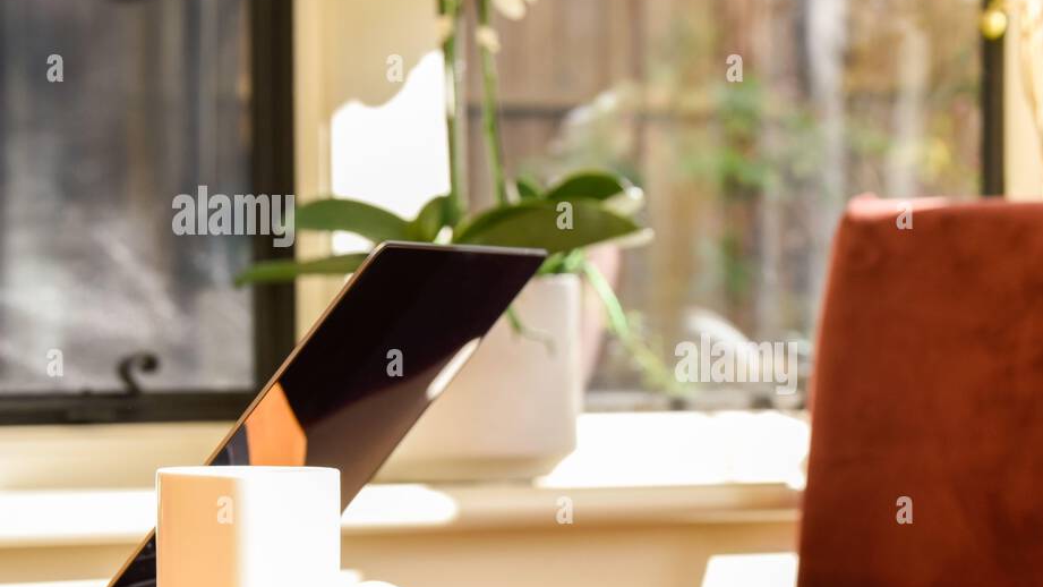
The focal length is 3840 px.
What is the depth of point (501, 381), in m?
2.389
